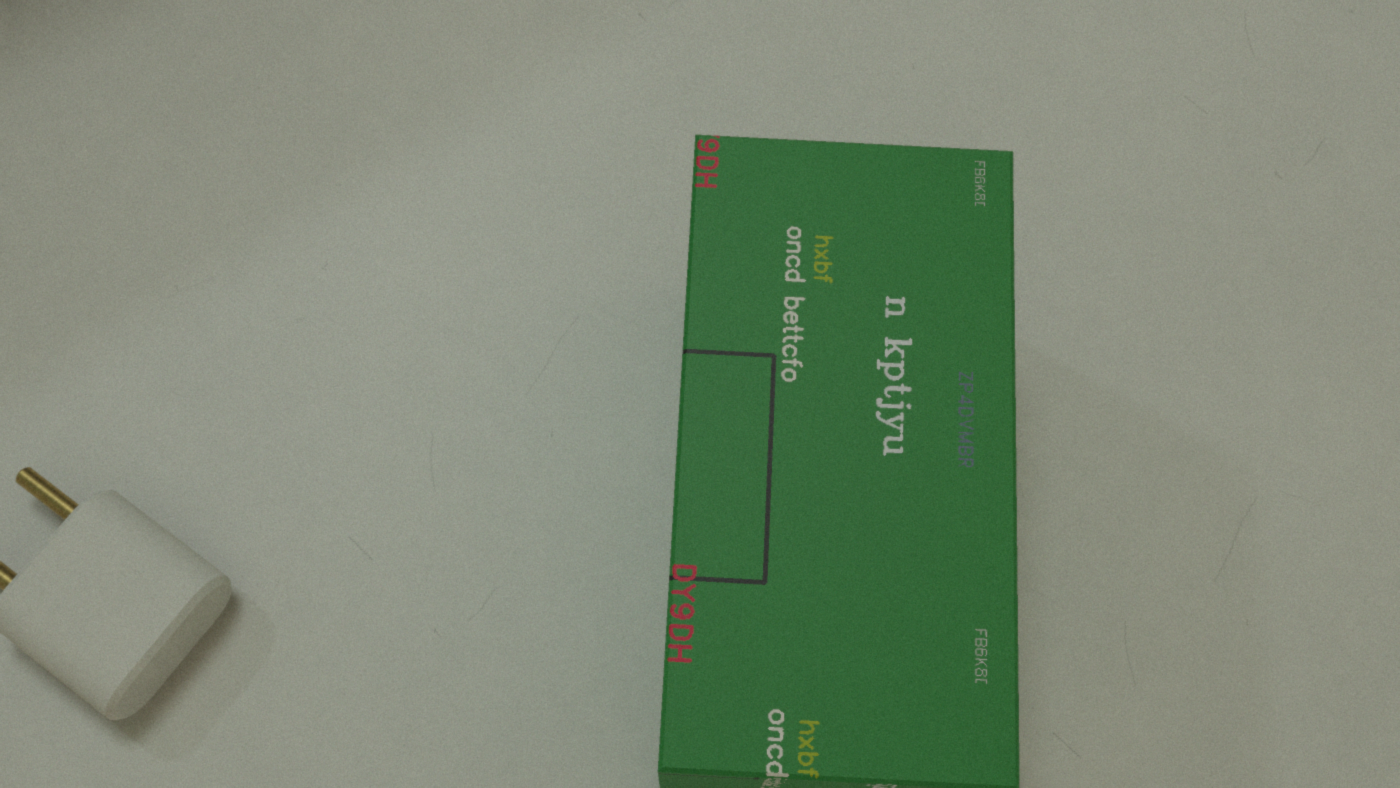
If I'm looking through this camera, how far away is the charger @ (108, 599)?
0.336 m

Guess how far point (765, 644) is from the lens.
0.275 m

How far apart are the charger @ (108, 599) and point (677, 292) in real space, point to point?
0.141 m

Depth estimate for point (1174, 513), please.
0.363 m

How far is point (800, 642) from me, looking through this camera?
0.275 m

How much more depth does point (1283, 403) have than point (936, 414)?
0.083 m

